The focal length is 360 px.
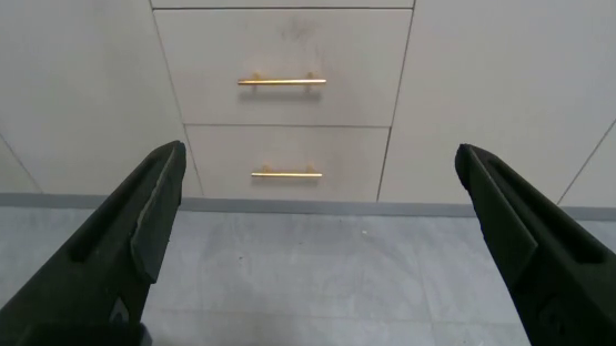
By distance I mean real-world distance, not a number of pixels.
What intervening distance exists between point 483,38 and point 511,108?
0.153 metres

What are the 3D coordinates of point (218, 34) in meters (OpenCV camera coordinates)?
(-0.142, -0.217, 0.561)

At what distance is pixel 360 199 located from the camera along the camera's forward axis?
31.66 inches

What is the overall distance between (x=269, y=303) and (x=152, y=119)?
0.434 m

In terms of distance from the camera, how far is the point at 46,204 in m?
0.949

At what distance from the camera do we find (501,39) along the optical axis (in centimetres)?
55.8

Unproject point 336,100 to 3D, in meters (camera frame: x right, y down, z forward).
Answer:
(0.049, -0.127, 0.638)

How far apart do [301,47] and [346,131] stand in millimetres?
184

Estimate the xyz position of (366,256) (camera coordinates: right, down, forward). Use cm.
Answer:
(13.1, 18.9, 82.8)

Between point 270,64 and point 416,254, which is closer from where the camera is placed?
point 270,64

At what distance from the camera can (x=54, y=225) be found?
35.82 inches

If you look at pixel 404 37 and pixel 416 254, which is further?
pixel 416 254

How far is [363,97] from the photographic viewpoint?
0.632m

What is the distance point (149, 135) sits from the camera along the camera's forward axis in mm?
708

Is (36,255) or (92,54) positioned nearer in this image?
(92,54)

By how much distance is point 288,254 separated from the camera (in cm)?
83.5

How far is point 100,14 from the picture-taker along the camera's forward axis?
0.541 meters

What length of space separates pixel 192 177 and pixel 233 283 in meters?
0.244

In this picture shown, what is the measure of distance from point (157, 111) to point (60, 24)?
0.649 feet

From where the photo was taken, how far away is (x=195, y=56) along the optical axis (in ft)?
1.924

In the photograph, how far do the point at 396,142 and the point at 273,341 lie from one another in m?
0.445
